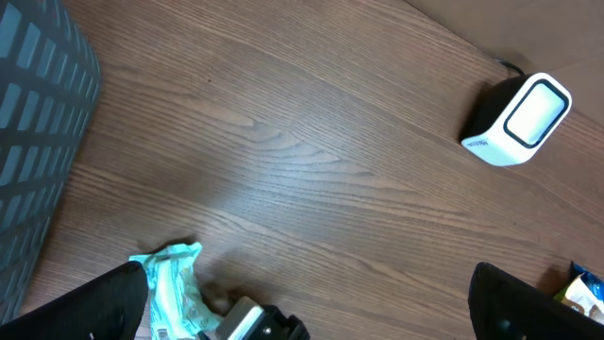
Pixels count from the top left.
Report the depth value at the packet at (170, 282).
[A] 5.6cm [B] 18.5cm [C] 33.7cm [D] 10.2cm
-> [C]
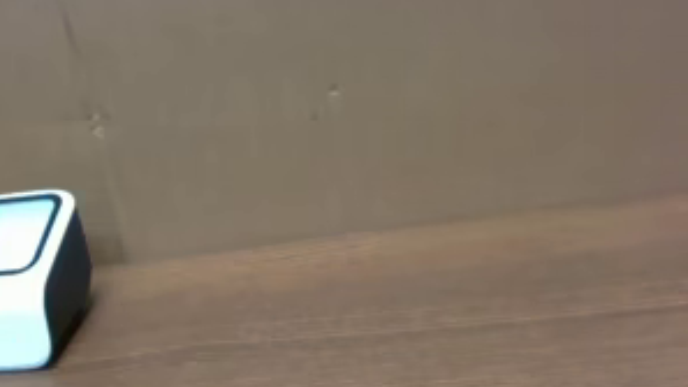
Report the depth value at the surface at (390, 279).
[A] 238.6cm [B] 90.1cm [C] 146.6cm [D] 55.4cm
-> [D]
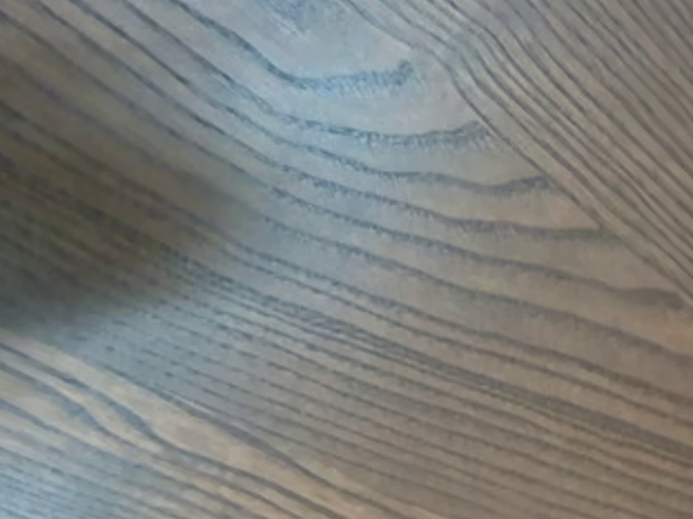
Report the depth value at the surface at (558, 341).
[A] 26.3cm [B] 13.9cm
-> [A]
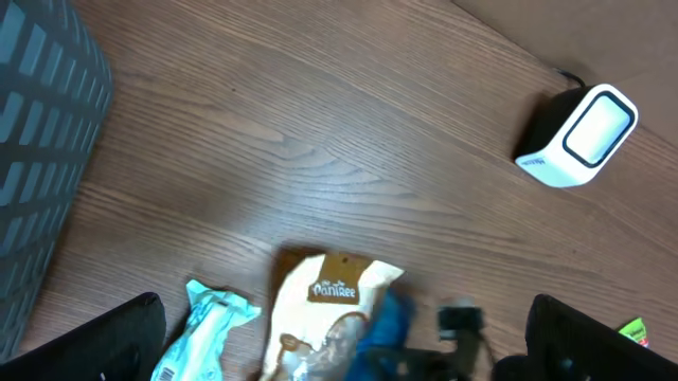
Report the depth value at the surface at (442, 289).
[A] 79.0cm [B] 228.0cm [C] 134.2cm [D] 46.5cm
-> [D]
